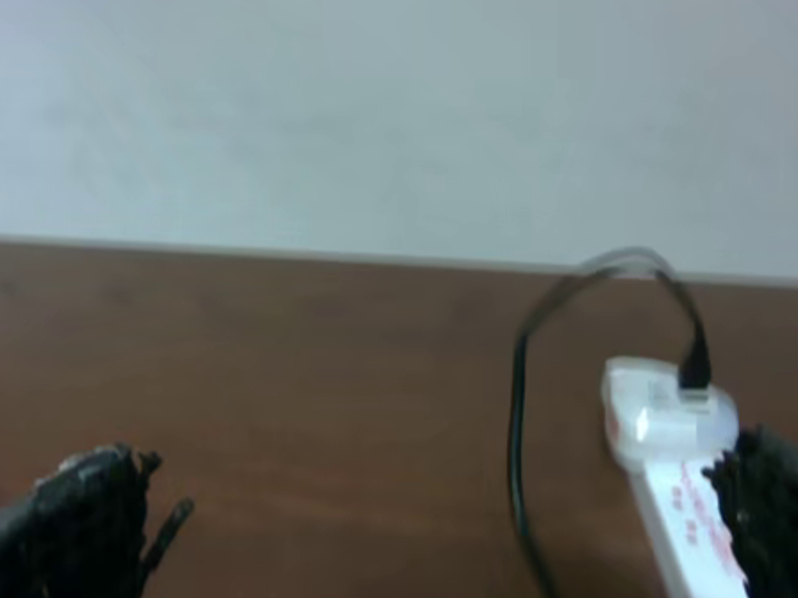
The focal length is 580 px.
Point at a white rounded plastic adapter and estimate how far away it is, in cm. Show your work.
Location: (668, 425)
Edges: (605, 419), (727, 395)
Apparent size = sqrt((727 - 605)^2 + (419 - 395)^2) = 124 px
True size ≈ 7.3 cm
Distance = focal length * true size / apparent size = 580 * 7.3 / 124 = 34.1 cm
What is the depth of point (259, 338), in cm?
49.0
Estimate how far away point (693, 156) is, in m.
0.561
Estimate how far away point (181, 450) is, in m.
0.371
